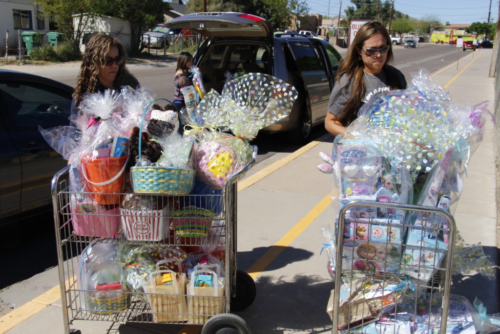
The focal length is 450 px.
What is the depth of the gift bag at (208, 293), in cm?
261.3
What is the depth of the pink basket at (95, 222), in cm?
259.0
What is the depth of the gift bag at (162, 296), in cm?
259.0
